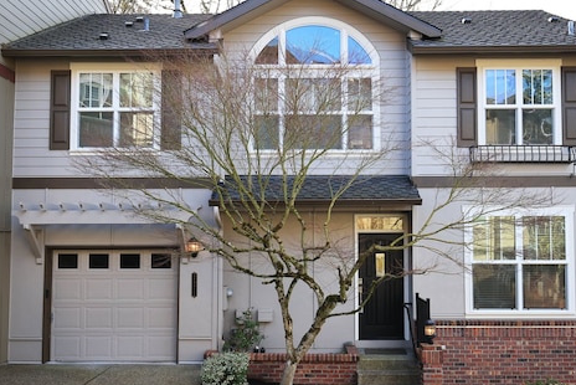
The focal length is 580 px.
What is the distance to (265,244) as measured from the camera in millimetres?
7979

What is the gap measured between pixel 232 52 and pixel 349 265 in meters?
4.18

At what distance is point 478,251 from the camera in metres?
9.60

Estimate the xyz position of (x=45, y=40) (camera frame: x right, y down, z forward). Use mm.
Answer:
(-4358, -2729, 10783)

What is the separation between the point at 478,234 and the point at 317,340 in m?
3.32

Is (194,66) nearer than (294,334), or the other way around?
(194,66)

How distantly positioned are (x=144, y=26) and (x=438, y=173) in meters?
6.65

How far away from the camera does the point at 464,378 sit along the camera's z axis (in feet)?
30.2

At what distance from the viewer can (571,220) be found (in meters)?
9.61

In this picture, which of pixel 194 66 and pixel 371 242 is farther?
pixel 371 242

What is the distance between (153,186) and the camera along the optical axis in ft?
33.3

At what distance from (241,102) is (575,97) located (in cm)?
585

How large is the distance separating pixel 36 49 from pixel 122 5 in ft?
37.0

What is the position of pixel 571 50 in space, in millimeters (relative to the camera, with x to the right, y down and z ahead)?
(4772, -2390, 9688)

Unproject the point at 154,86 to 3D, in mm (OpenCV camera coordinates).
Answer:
(-2150, -1709, 9575)

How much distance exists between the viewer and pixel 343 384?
9299 mm

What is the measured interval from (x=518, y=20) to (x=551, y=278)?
17.5 ft

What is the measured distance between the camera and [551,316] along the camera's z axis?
9433 mm

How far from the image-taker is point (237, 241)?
1028 centimetres

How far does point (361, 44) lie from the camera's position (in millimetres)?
10504
